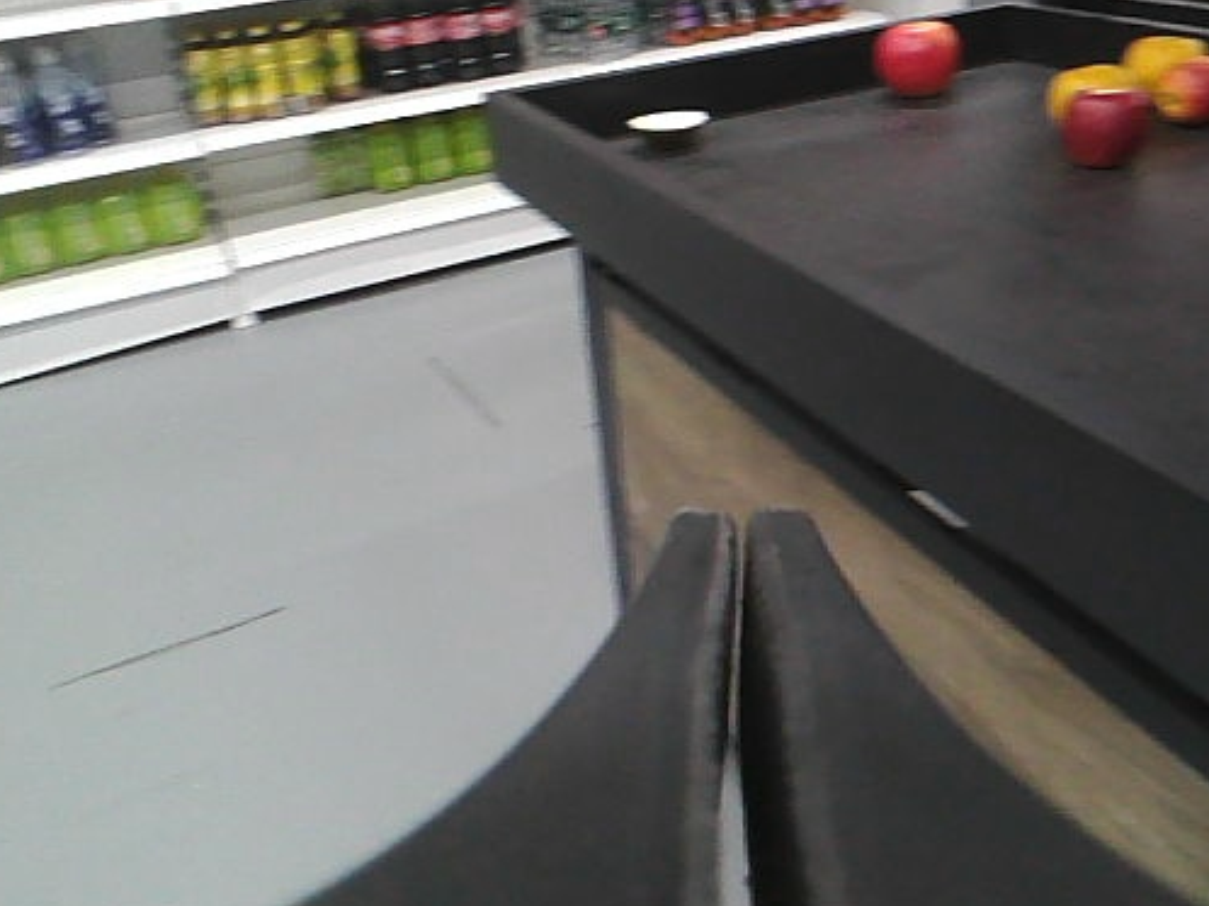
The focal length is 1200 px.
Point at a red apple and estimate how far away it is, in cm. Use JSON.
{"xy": [918, 57], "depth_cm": 139.7}
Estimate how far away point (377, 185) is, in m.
3.135
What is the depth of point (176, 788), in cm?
145.2
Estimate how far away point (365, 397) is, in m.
2.404
